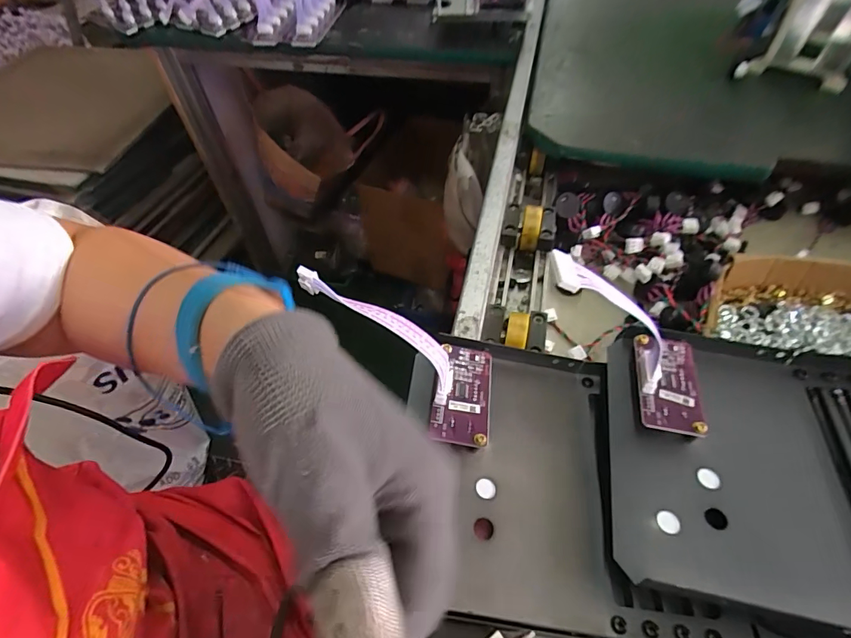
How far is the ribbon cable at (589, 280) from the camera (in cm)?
23.1
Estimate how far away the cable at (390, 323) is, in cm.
24.7
